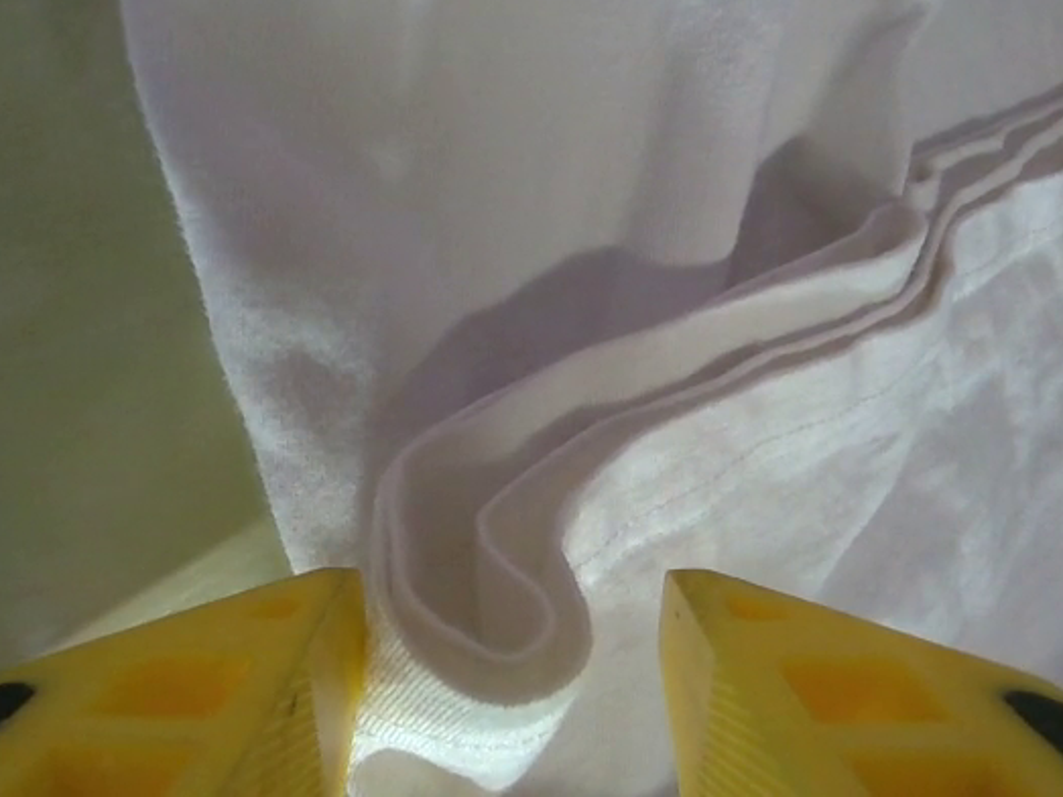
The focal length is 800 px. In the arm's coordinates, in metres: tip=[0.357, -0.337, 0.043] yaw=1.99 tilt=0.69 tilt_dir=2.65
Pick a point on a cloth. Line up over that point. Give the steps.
Cloth: at (590, 279)
Where the gripper would land: (510, 558)
Offset right in the image ≈ 0.030 m
Offset up in the image ≈ 0.031 m
Image right, in the arm's axes = (cos(yaw), sin(yaw)) = (cos(1.99), sin(1.99)) = (-0.407, 0.913)
Image up, in the arm's axes = (-sin(yaw), cos(yaw)) = (-0.913, -0.407)
Move = offset right × image right + offset up × image up = 0.030 × (-0.407, 0.913) + 0.031 × (-0.913, -0.407) = (-0.041, 0.015) m
Goal = tip + move = (0.357, -0.337) + (-0.041, 0.015) = (0.316, -0.322) m
Length of the move = √((-0.041)² + 0.015²) = 0.044 m
Lined up already (within 0.02 m)? 0.044 ≥ 0.02, so no
